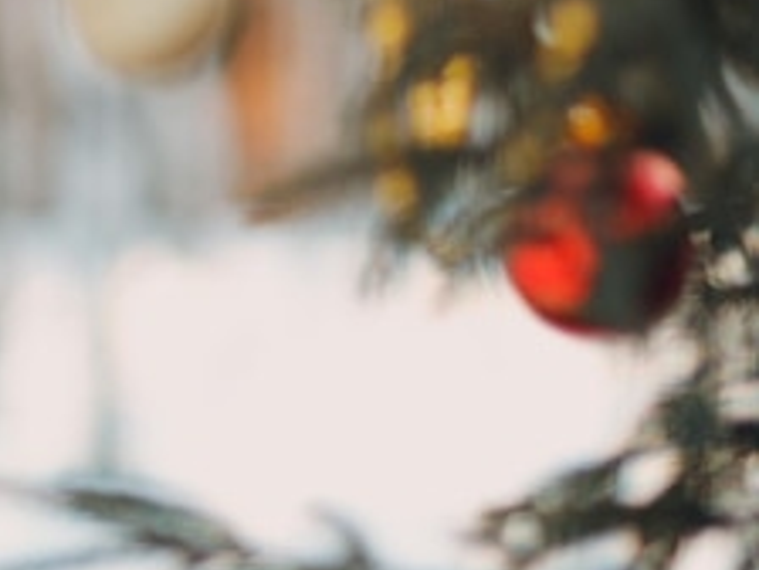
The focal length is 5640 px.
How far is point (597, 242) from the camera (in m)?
1.642
